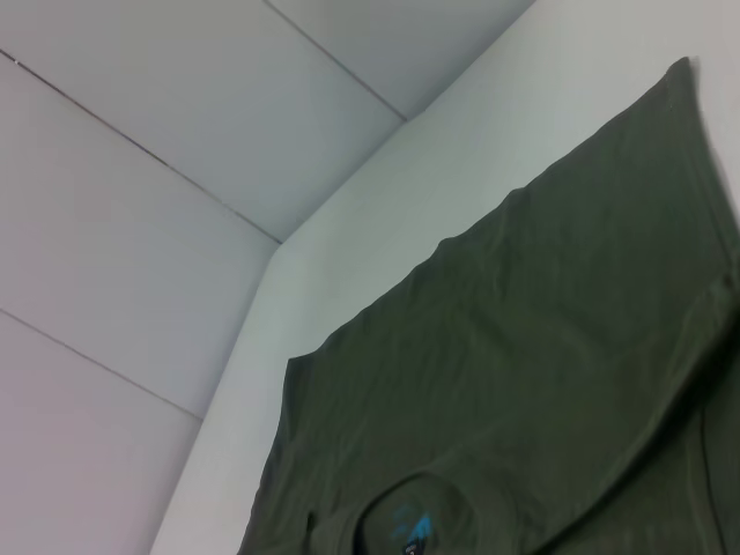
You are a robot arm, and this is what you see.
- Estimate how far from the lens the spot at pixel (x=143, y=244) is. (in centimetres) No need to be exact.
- Estimated at 113 cm.
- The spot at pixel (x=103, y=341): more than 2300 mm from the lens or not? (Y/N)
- N
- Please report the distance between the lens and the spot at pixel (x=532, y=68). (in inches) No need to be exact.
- Roughly 30 in from the viewpoint.
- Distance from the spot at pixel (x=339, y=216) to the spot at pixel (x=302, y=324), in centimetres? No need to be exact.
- Roughly 23 cm in a straight line.
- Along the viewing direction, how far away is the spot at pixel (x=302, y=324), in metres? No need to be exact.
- Its depth is about 0.91 m.
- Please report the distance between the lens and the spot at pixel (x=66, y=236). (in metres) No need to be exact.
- It's about 1.06 m away.
